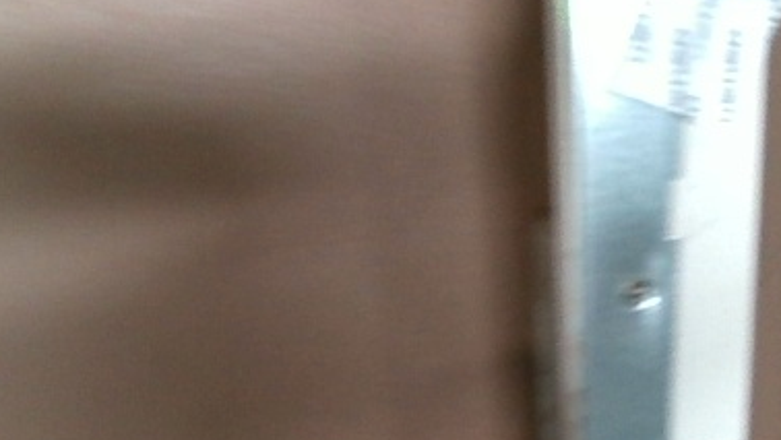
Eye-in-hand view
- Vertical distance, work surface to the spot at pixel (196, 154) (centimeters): 0.0
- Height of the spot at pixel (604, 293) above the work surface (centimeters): 3.6
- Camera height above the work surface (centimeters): 16.1
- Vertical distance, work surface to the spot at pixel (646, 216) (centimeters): 3.5
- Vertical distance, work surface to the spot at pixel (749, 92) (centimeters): 3.5
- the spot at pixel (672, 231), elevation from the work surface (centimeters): 3.5
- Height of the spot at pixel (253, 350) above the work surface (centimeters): 0.0
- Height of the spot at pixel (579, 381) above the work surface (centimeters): 3.5
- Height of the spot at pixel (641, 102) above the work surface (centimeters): 3.6
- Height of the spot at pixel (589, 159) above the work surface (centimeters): 3.6
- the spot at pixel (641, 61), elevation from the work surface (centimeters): 3.6
